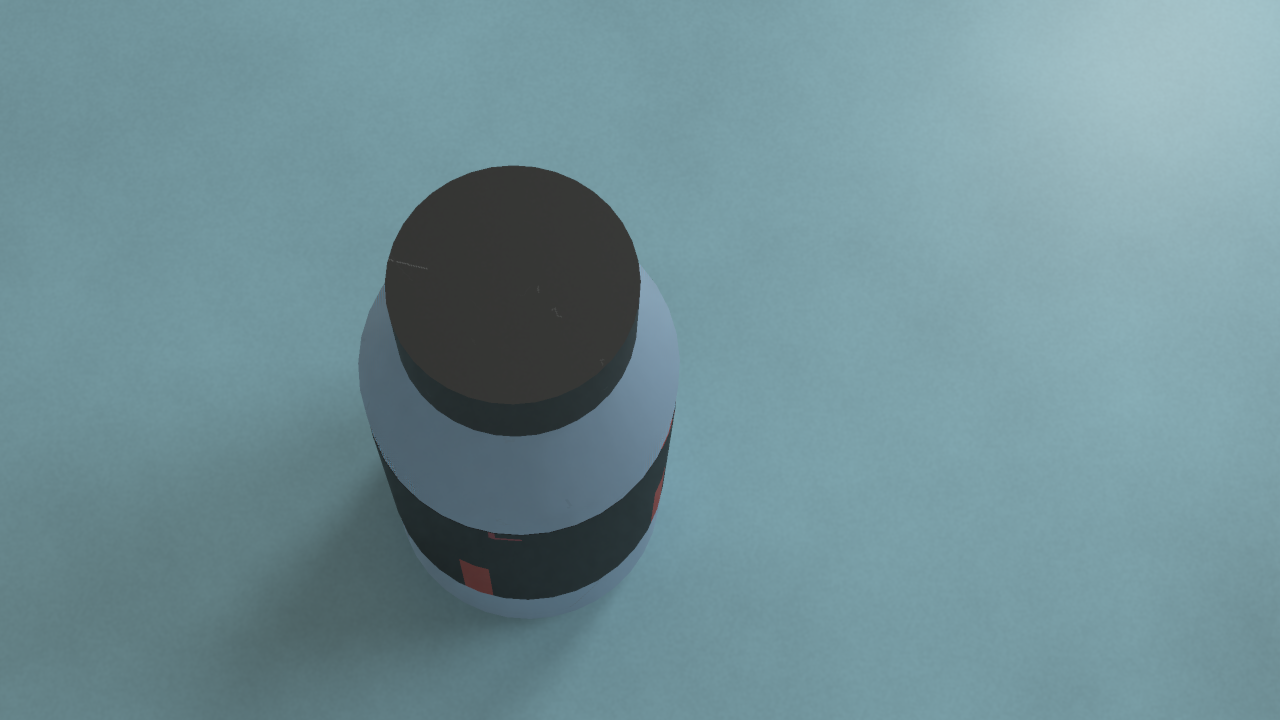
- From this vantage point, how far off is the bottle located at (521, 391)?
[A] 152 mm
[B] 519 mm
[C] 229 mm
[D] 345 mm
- [C] 229 mm
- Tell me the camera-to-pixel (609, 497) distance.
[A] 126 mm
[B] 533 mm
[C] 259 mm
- [C] 259 mm
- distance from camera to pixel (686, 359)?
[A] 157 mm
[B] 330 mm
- [B] 330 mm
